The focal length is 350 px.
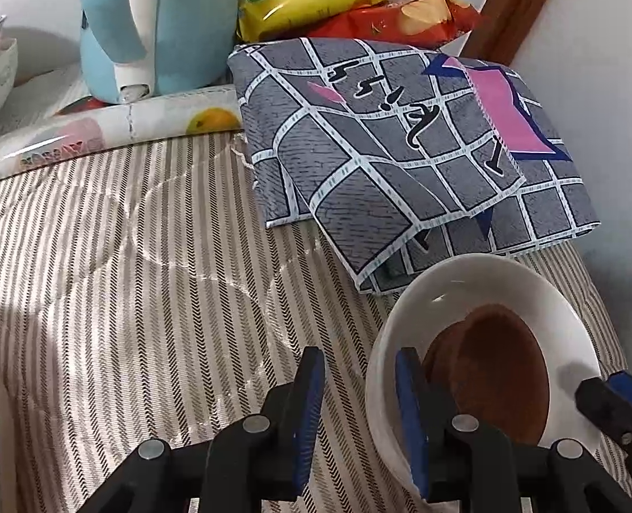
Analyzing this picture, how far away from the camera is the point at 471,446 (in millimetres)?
62

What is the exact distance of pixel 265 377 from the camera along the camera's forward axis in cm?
16.0

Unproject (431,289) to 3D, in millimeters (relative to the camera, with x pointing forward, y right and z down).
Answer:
(141, 48, 14)

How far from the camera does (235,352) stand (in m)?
0.16

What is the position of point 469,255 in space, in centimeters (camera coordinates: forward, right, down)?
(14.4, 6.7, -0.1)

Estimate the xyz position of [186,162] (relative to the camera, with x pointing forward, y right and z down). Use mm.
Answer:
(223, -90, -64)

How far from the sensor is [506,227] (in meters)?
0.23

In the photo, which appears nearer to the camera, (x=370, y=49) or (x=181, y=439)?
(x=181, y=439)

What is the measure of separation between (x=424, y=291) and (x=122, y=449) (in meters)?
0.16

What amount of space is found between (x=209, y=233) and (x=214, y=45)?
6.34 inches

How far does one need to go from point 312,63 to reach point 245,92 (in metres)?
0.05

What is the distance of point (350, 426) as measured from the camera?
15.3 cm

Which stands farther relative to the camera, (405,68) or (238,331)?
(405,68)

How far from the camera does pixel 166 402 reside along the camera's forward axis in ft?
0.47

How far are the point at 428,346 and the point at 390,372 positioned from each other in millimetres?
33

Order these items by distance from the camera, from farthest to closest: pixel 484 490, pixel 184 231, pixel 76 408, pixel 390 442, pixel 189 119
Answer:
pixel 189 119 > pixel 184 231 > pixel 76 408 > pixel 390 442 > pixel 484 490

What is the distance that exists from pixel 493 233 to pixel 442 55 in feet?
0.46

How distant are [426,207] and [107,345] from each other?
0.570ft

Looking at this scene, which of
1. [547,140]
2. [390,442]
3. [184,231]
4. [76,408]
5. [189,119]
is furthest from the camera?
[547,140]

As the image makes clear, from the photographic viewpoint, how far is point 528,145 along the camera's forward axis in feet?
0.77

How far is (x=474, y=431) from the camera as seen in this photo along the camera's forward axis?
0.07 meters

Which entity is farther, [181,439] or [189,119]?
[189,119]

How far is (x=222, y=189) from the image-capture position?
0.21 m
